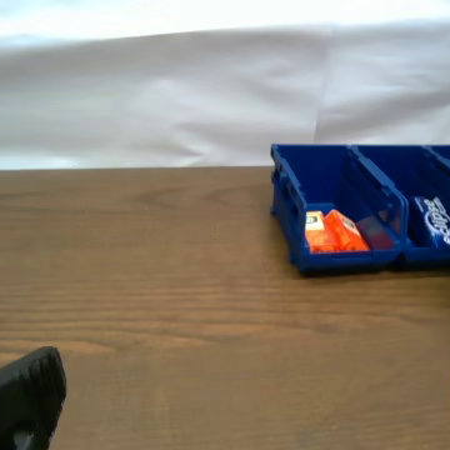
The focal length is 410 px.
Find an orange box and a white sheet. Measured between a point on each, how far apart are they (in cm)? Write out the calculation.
Orange box: pixel (339, 223), depth ≈ 42.3 cm
White sheet: pixel (50, 83), depth ≈ 52.4 cm
Difference in the image plane ≈ 39.8 cm
Depth difference = 52.4 - 42.3 = 10.1 cm
Total distance = √(difference in the image plane² + depth difference²) = √(39.8² + 10.1²) = 41.1 cm
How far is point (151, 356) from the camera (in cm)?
31.0
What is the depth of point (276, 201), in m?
0.48
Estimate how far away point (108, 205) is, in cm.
50.7
